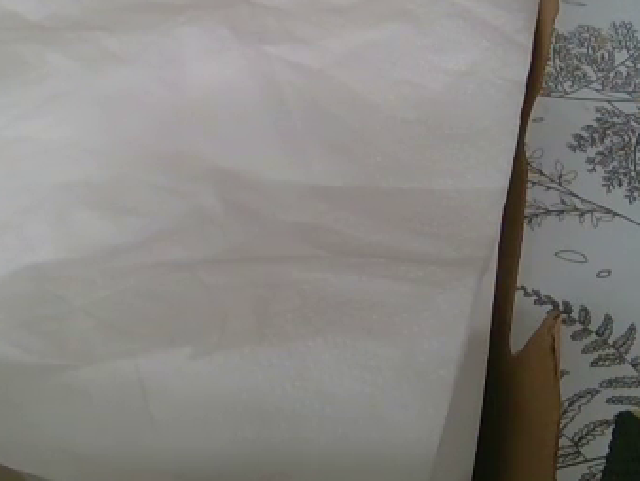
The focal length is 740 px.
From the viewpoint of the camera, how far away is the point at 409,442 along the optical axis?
4.59 inches

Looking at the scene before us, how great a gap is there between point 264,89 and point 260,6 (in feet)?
0.117

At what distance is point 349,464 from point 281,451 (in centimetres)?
1.0

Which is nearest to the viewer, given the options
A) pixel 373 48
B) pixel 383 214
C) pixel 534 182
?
pixel 383 214

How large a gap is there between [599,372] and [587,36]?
0.449 ft

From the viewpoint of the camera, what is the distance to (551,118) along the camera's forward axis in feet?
0.817

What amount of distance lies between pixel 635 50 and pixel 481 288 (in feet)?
0.581

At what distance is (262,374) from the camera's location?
4.78 inches

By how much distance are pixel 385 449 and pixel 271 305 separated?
32 mm

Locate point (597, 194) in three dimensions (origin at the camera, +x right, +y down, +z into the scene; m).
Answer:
(0.082, -0.014, 0.230)

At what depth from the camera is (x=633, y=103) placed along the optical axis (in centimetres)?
25.5

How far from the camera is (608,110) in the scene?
0.828 feet

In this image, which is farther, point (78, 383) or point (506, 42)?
point (506, 42)

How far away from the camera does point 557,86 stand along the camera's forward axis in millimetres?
259

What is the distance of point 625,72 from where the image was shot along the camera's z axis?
0.869ft

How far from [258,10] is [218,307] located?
10.7cm

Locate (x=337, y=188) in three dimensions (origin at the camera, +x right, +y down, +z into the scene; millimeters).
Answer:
(4, -12, 166)

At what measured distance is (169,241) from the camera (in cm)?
15.4

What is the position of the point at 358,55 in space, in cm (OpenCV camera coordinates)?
(1.0, -4.9, 19.4)

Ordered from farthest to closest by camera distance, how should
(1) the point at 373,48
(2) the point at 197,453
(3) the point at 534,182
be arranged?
1. (3) the point at 534,182
2. (1) the point at 373,48
3. (2) the point at 197,453

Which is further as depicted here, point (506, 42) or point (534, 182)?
point (534, 182)

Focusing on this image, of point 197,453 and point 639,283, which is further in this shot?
point 639,283

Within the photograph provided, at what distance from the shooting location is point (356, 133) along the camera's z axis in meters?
0.177
